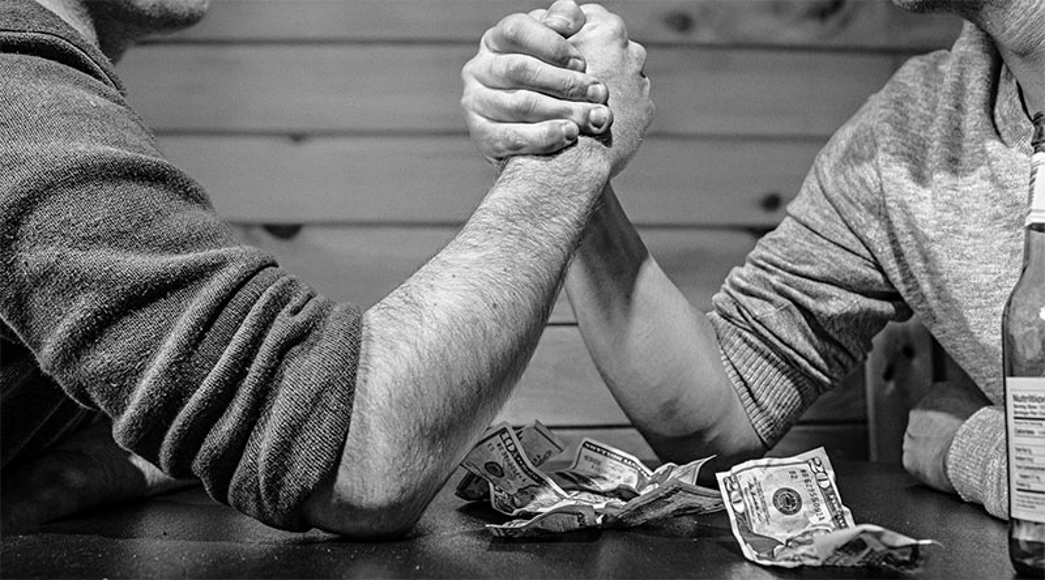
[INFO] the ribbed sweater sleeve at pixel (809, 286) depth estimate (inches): 50
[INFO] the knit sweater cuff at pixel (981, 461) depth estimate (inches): 43
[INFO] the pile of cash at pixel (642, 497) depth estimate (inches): 39
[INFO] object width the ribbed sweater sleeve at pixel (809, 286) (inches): 5
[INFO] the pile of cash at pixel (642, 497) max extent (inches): 12
